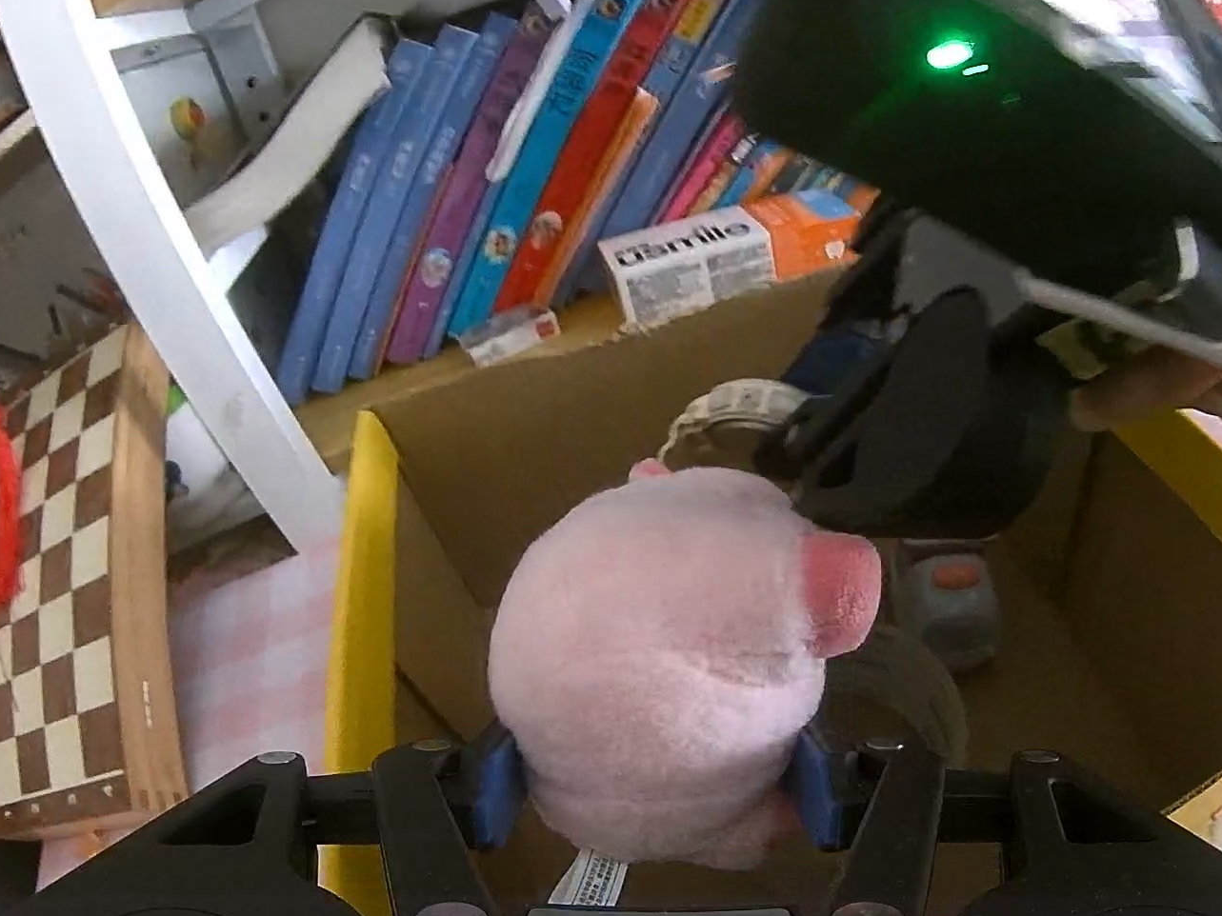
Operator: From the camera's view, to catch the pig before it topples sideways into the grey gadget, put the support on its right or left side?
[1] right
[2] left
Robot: 1
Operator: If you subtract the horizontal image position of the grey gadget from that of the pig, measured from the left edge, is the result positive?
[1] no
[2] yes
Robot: 1
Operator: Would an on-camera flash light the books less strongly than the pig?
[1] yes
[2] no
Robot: 1
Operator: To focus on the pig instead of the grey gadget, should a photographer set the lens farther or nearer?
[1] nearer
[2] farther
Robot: 1
